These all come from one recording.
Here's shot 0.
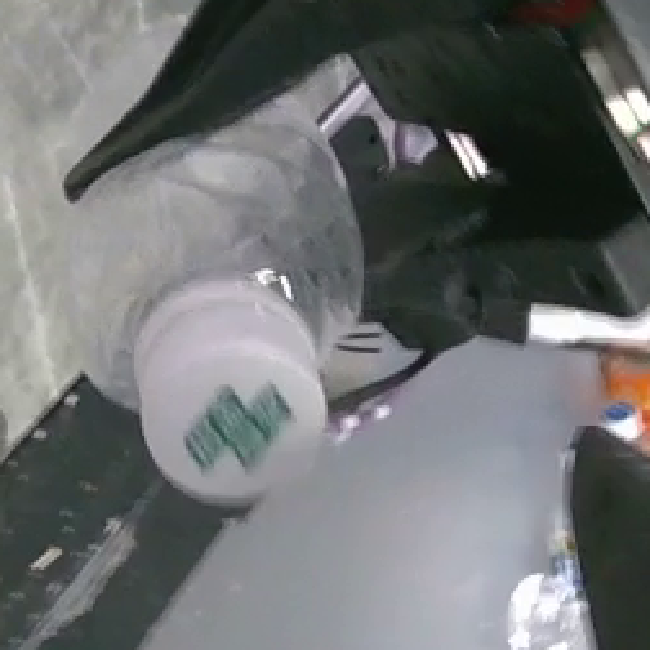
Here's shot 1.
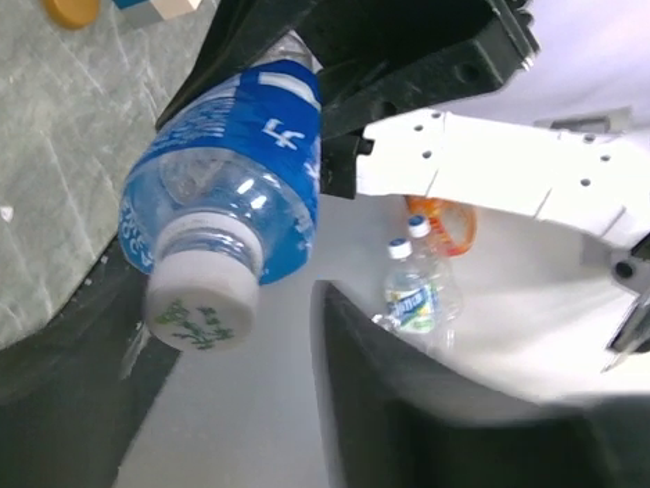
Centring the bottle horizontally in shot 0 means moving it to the right.
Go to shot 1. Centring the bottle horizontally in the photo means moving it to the right.
